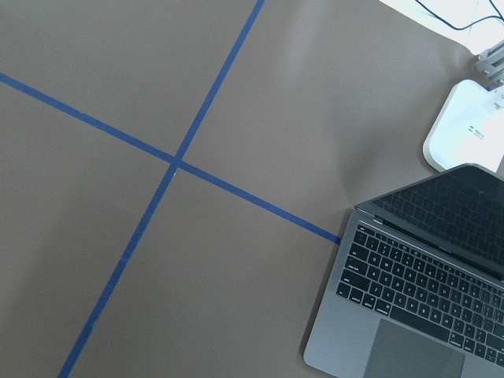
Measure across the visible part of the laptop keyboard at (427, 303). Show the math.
Physical size: about 10.2 cm
Edge pixels: (416, 329), (444, 264)
Apparent size = sqrt((444 - 416)^2 + (329 - 264)^2) = 71 px
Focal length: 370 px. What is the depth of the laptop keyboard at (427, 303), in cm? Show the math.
Depth = focal length * physical size / apparent size = 370 * 10.2 / 71 = 53.2 cm
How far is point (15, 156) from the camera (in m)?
0.439
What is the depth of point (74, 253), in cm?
43.2
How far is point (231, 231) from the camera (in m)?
0.475
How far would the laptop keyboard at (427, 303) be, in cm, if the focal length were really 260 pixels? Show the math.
Depth = focal length * physical size / apparent size = 260 * 10.2 / 71 = 37.4 cm
